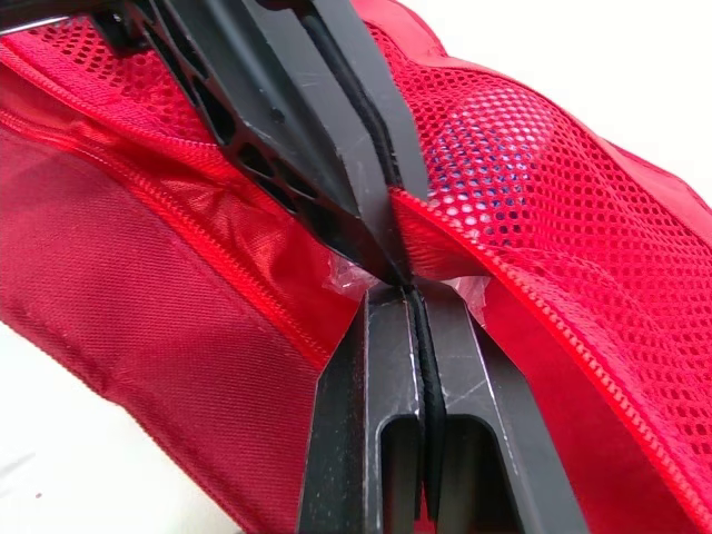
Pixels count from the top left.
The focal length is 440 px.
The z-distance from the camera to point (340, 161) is 76 mm.
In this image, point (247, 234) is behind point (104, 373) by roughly 20 mm.
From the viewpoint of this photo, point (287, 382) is 100 mm away.
